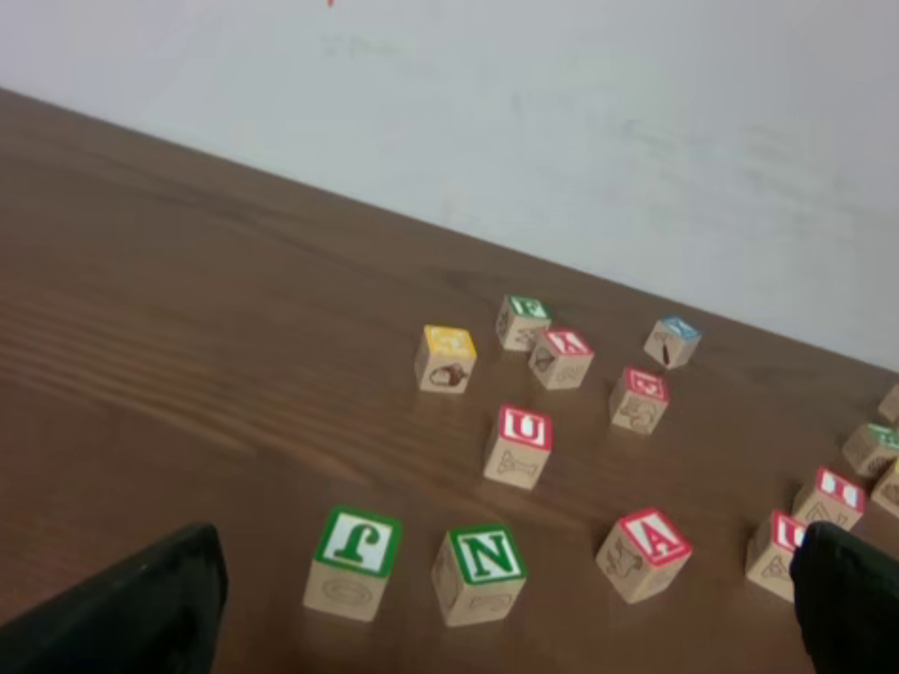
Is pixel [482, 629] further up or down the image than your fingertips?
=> down
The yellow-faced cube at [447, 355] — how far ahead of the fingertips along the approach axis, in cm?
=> about 27 cm
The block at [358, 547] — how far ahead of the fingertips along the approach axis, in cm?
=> about 12 cm
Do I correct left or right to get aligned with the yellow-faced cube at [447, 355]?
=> left
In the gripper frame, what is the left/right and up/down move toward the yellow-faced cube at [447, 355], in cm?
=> 3 cm left; 11 cm down
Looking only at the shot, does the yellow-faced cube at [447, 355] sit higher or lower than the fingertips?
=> higher
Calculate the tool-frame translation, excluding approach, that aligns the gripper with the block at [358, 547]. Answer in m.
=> 0.06 m left; 0.11 m down
